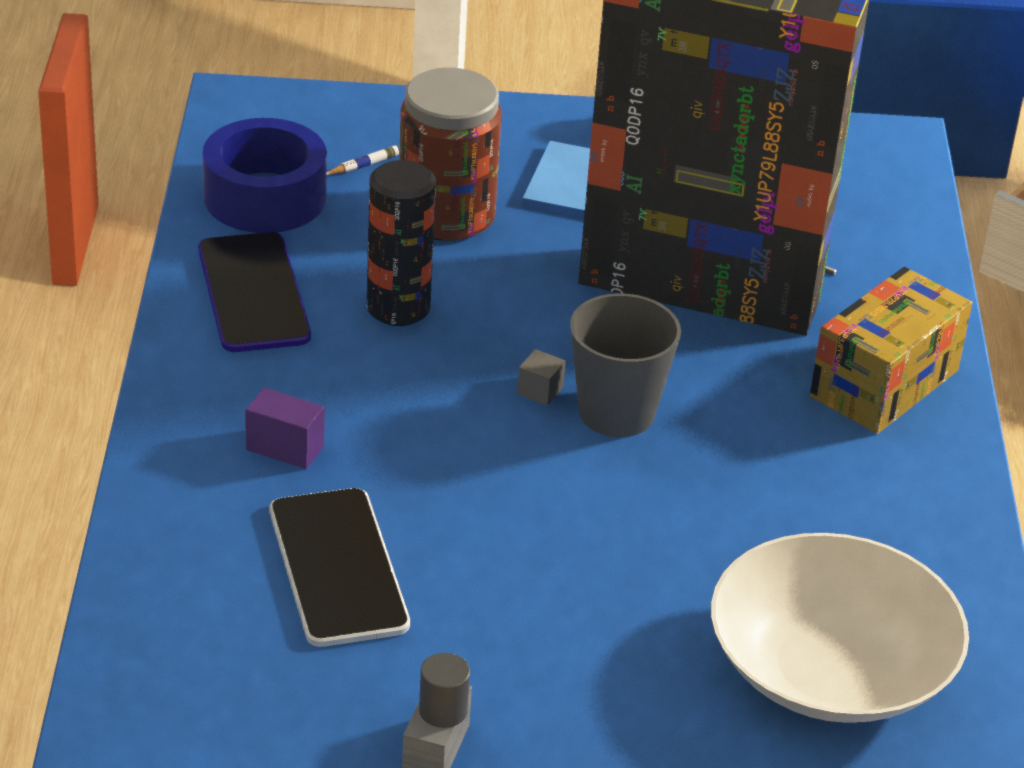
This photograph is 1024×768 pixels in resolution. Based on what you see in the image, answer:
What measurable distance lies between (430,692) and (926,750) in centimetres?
35.3

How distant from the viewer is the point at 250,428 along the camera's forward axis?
1966mm

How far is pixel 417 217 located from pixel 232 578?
0.349m

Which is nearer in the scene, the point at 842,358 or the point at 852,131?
the point at 842,358

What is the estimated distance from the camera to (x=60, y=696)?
1770 mm

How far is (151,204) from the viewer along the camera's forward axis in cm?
359.3

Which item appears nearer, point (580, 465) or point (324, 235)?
point (580, 465)

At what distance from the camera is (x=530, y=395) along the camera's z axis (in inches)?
80.60

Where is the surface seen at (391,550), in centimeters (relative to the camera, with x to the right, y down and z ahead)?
(-8.9, 12.3, 190.3)

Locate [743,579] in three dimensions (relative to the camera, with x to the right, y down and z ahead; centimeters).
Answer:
(16.7, 14.1, 184.8)

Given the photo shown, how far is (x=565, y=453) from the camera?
6.561 feet

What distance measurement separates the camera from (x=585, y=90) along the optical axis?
3.885 metres

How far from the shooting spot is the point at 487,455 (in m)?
1.993

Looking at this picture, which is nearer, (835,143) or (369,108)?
(835,143)

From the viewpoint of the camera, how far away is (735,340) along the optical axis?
2124 mm

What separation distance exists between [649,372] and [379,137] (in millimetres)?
476

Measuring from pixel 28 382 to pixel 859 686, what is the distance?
1.710 metres
